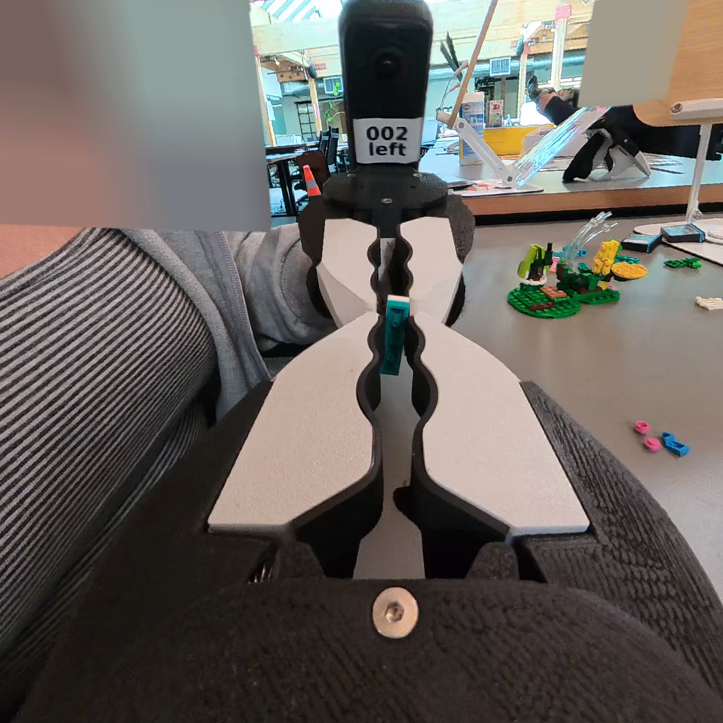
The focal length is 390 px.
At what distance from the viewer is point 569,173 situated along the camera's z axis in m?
0.749

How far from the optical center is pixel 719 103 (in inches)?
16.22

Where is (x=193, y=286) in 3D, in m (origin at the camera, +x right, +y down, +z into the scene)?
(-0.116, -0.054, 0.286)

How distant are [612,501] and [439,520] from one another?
3.0 cm

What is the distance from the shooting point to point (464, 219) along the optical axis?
0.651ft

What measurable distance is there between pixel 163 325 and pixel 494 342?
0.251 metres

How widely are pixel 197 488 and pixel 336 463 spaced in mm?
25

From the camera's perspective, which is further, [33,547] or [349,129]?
[349,129]

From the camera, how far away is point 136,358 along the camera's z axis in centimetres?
23.3

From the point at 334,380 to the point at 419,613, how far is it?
0.180ft

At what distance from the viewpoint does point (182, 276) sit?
0.914 feet

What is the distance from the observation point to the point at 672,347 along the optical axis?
28.8 cm

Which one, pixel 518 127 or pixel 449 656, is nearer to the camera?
pixel 449 656

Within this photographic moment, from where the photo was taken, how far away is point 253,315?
1.233 feet

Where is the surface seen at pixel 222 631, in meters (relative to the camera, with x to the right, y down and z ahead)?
(-0.017, 0.033, 0.052)

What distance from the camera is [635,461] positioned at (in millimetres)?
203

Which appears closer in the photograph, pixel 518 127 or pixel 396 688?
pixel 396 688

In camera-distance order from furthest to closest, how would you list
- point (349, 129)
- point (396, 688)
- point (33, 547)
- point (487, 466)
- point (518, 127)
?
point (518, 127) > point (349, 129) > point (33, 547) > point (487, 466) > point (396, 688)

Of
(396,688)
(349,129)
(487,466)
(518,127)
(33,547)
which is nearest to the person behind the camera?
(396,688)

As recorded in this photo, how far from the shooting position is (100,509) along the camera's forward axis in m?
0.215

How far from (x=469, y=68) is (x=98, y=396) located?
63.8 cm

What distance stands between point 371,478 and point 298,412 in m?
0.024

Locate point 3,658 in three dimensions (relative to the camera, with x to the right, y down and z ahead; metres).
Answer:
(-0.148, 0.124, 0.187)
